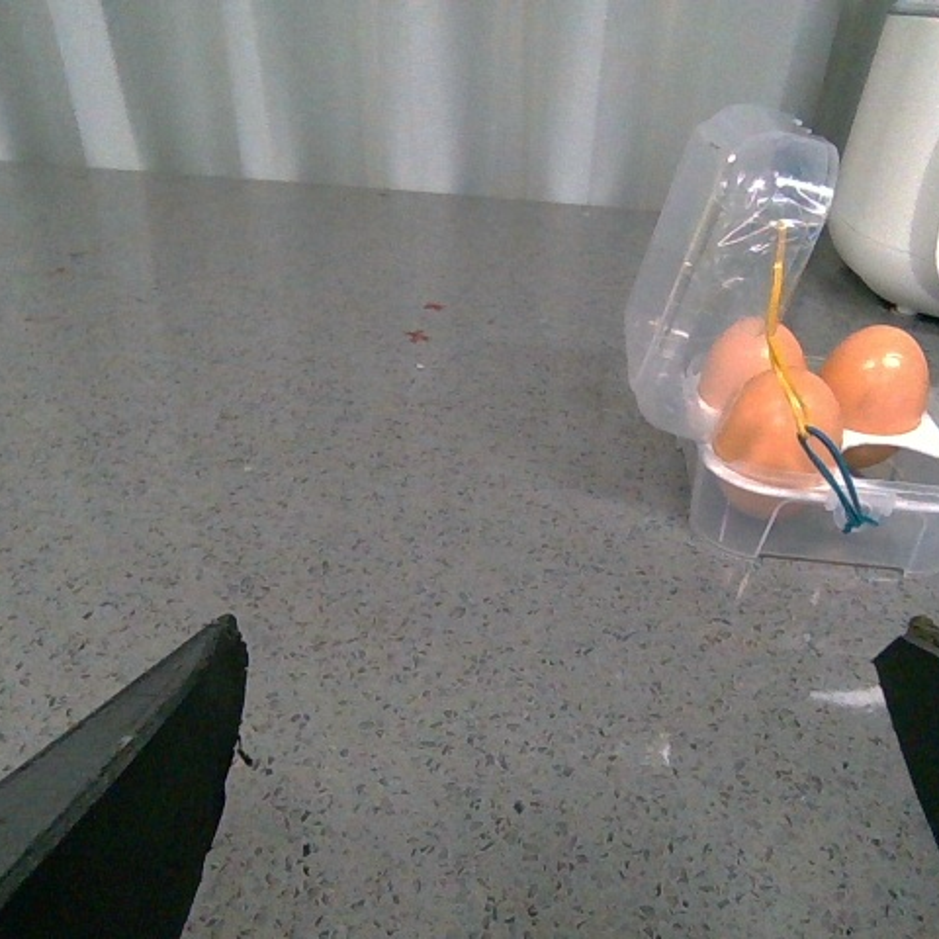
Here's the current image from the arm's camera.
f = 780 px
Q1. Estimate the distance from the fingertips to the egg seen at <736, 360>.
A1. 210 millimetres

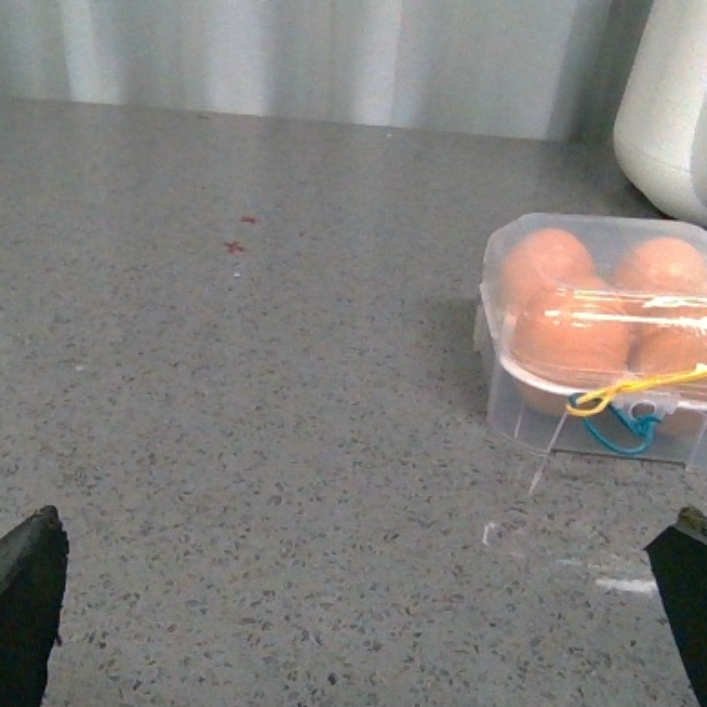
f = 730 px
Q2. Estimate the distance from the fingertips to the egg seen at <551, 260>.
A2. 225 millimetres

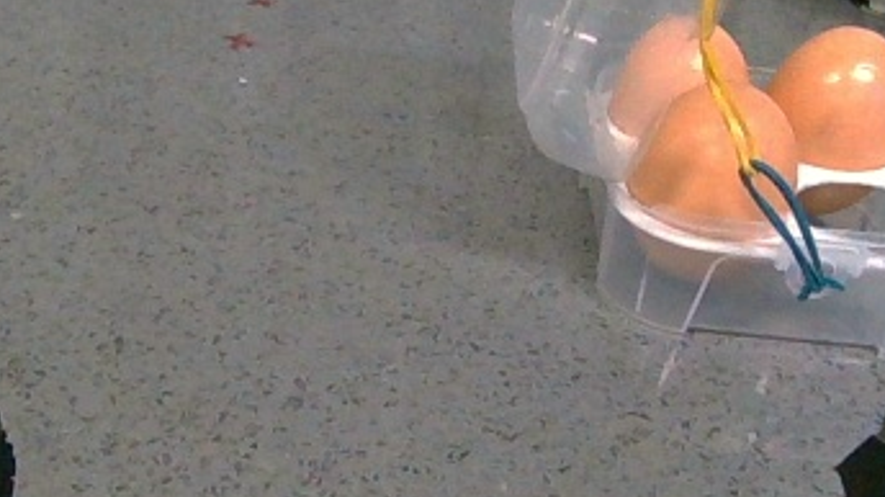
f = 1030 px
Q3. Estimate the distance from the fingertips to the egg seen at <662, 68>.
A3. 211 millimetres

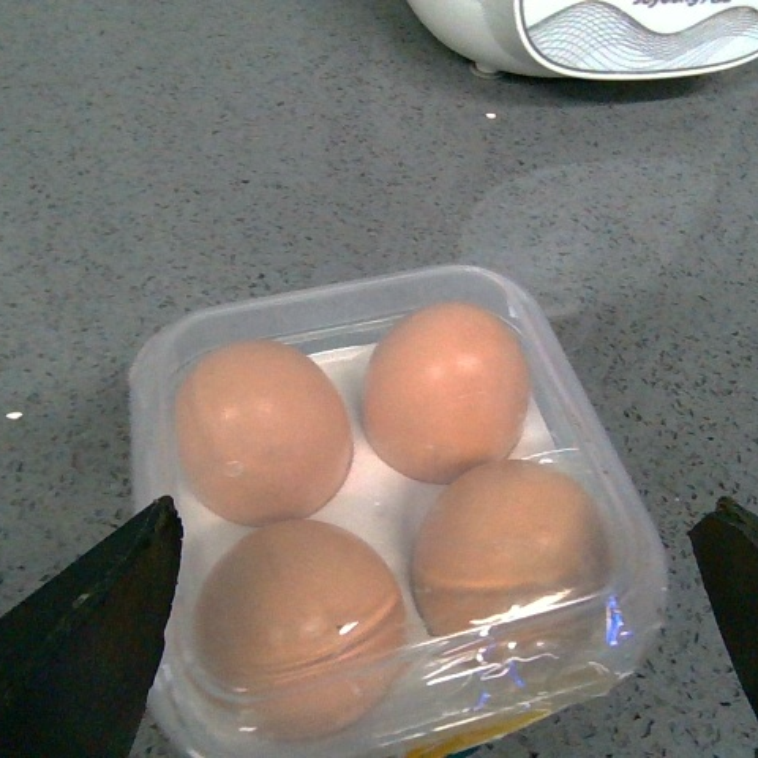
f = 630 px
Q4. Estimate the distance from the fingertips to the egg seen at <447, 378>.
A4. 46 millimetres

